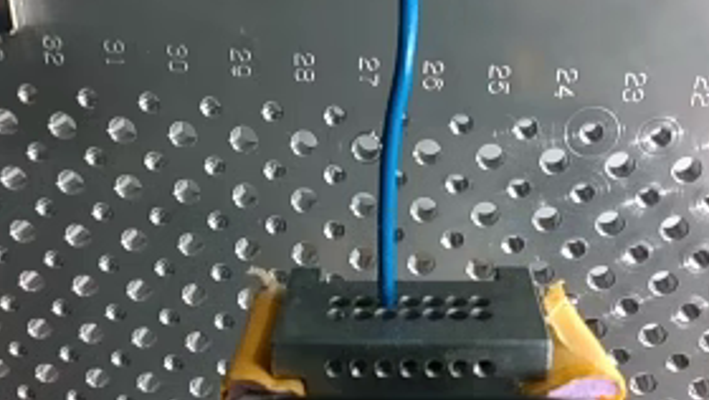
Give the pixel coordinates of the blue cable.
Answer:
(401, 74)

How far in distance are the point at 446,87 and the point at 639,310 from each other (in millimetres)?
101

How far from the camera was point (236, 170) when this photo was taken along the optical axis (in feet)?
0.835

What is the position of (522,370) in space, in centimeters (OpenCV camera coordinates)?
(2.5, 2.6, 11.4)

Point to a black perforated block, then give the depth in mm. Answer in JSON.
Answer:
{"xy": [414, 330], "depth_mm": 117}

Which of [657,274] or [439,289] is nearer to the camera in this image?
[439,289]

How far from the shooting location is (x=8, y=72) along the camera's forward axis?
252 mm

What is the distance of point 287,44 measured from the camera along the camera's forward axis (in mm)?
235

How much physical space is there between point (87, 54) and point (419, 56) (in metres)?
0.104

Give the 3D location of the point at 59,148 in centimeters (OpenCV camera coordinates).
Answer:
(-9.8, -1.7, 26.1)

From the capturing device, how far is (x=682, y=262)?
24.4 centimetres

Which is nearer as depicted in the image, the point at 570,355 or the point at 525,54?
the point at 570,355

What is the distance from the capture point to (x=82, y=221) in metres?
0.270

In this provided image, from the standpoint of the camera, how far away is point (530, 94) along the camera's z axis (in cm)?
23.0

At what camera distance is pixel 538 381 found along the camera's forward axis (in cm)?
11.3

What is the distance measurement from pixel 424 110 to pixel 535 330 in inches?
5.16

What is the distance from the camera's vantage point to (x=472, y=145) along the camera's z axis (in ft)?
0.785

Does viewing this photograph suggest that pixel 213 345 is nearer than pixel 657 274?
No
